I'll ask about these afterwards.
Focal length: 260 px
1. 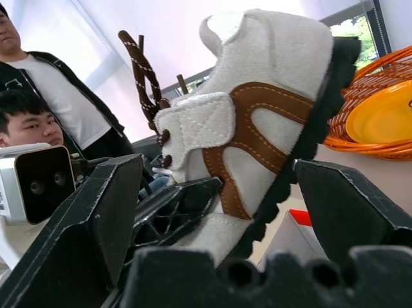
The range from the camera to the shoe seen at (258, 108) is 4.6 inches.
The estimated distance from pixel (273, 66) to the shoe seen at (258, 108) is 0.8 inches.
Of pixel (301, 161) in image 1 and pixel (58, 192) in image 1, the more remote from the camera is pixel (58, 192) in image 1.
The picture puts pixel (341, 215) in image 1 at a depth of 3.0 inches.
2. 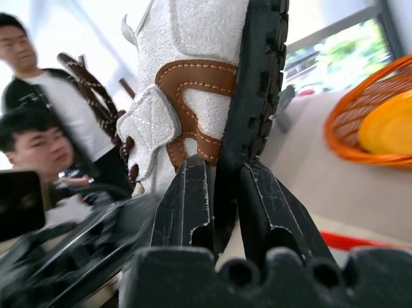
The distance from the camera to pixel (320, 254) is 2.4 inches.
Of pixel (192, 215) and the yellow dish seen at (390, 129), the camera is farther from the yellow dish seen at (390, 129).
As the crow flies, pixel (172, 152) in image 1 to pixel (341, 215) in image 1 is 3.1 inches.
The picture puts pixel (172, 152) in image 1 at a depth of 5.0 inches.
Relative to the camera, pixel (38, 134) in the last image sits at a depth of 31.8 inches.
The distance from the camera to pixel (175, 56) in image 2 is 3.9 inches.
